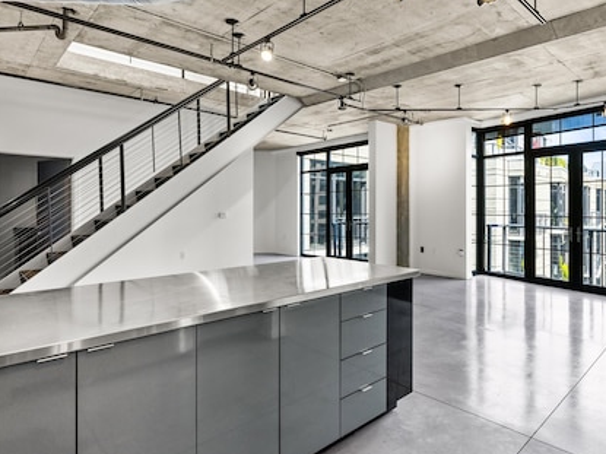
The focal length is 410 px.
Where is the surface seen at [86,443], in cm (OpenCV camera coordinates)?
(-74, 75, 162)

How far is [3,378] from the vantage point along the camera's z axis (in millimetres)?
1467

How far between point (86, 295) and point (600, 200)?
707 centimetres

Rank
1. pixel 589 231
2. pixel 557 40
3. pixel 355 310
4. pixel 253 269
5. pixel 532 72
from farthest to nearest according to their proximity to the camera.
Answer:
pixel 589 231
pixel 532 72
pixel 557 40
pixel 253 269
pixel 355 310

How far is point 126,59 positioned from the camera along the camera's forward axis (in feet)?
20.7

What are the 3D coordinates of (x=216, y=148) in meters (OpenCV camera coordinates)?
(-1.14, -1.10, 5.84)

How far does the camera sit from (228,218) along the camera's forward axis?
8227 millimetres

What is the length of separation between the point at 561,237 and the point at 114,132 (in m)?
7.73

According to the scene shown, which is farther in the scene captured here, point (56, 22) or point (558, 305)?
point (558, 305)

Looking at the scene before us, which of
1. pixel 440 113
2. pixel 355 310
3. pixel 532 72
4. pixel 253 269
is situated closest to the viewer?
pixel 355 310

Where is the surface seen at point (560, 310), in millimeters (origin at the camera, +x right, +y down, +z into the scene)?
(3572, 1162, 5248)

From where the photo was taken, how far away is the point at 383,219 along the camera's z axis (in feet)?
26.7

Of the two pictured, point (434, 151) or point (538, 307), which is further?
point (434, 151)

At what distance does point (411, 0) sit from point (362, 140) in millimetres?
6314

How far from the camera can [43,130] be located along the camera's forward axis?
650 centimetres

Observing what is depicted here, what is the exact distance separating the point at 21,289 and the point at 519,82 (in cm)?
639

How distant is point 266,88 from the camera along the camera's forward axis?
21.6 ft

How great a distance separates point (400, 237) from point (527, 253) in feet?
8.10

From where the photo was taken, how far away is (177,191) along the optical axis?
5546mm

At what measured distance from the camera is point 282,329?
2.13 meters

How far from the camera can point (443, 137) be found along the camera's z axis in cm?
789

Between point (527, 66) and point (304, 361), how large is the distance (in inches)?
186

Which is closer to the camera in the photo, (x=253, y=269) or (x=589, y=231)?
(x=253, y=269)
